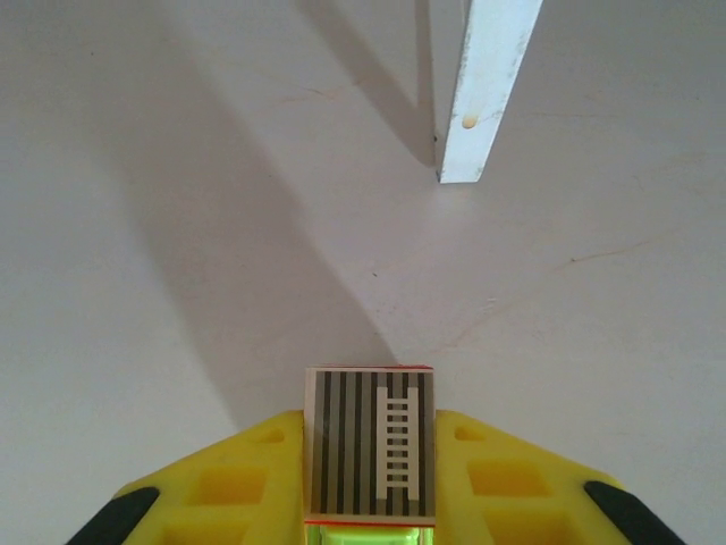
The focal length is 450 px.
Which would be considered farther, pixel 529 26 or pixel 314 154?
pixel 314 154

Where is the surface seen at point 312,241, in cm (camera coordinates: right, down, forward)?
(-1.5, -0.9, 13.6)

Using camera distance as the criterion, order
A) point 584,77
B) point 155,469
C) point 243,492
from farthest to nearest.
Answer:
point 584,77
point 155,469
point 243,492

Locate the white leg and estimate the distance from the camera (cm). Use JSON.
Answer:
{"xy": [483, 91], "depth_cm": 9.2}

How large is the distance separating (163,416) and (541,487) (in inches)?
4.10

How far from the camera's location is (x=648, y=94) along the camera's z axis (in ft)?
0.461

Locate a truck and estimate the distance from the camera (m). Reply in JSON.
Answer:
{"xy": [369, 454], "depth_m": 0.079}

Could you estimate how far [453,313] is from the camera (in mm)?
128

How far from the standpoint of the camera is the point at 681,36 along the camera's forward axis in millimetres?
144

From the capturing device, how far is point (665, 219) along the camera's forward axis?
0.429 ft

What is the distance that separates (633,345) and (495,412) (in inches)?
1.70

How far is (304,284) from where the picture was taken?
0.133 meters

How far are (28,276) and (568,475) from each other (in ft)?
0.514

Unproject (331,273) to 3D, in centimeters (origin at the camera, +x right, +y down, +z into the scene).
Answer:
(-0.9, 0.0, 13.3)

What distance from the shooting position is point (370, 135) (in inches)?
5.62

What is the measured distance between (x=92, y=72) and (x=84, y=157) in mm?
33

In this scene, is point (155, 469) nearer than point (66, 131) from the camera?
Yes

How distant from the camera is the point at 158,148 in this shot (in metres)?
0.146

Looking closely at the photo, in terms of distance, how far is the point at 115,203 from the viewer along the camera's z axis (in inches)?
5.62
